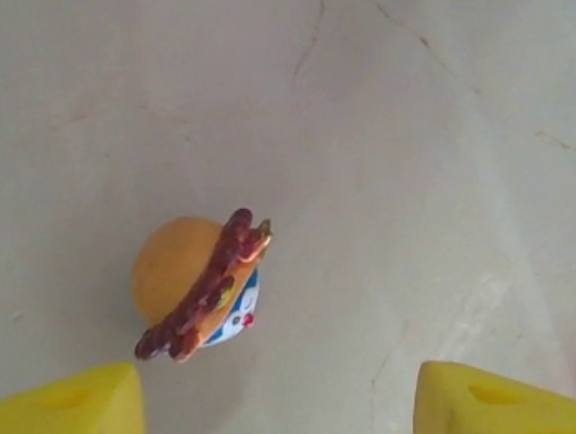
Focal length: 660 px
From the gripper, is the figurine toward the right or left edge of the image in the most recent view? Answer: left
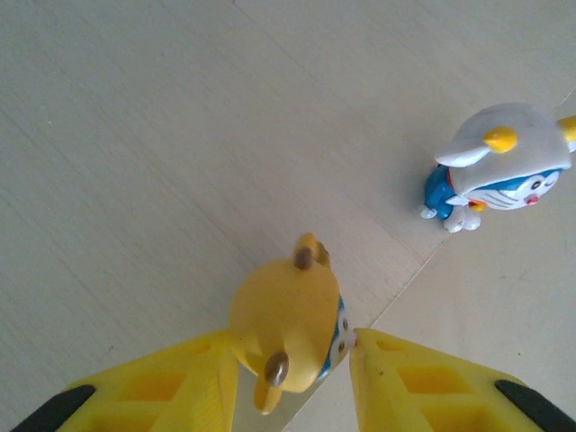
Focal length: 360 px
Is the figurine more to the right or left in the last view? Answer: right
